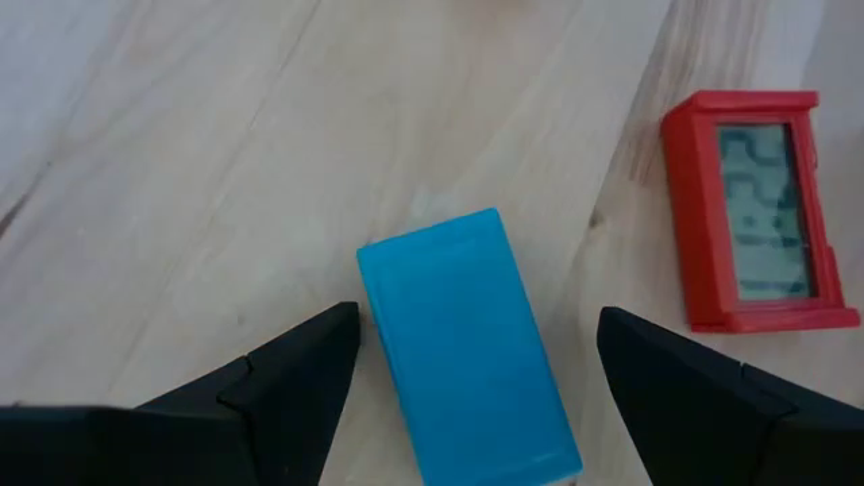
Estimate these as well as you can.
If the camera rolled a half turn around its lens axis, which side of the image would the red clock be on, right or left? Left.
In a horizontally flipped copy of this image, which side of the blue block @ 470,343 would the red clock be on, right or left? Left.
